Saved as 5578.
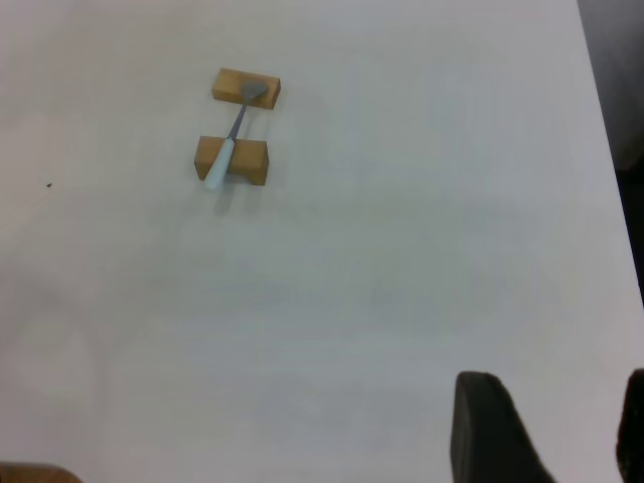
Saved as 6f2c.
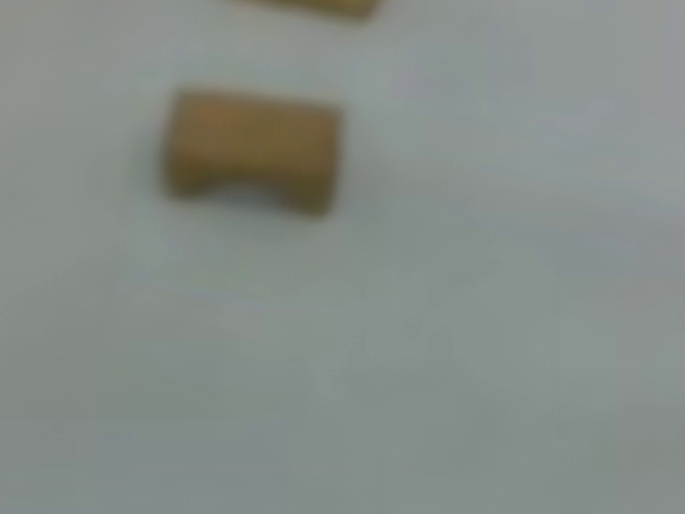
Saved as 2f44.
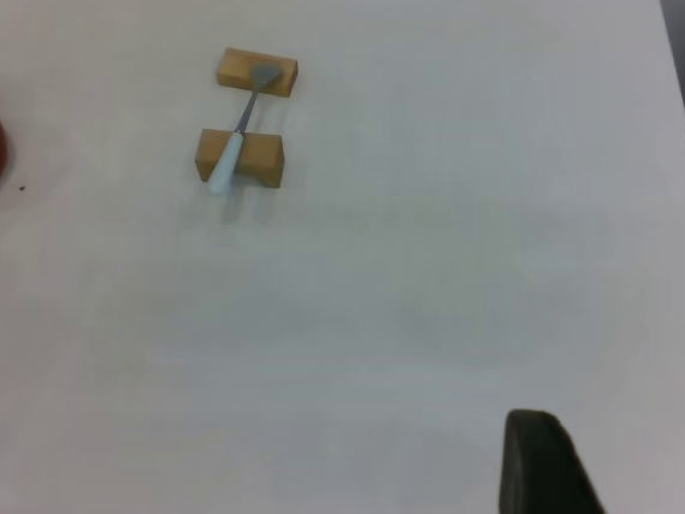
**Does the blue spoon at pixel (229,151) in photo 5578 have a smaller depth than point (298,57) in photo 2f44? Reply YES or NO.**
YES

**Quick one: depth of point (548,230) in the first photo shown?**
~54.8 cm

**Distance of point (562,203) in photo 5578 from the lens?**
~56.3 cm

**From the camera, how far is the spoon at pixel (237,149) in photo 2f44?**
~54.3 cm

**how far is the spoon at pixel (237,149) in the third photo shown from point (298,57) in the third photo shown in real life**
~13.8 cm

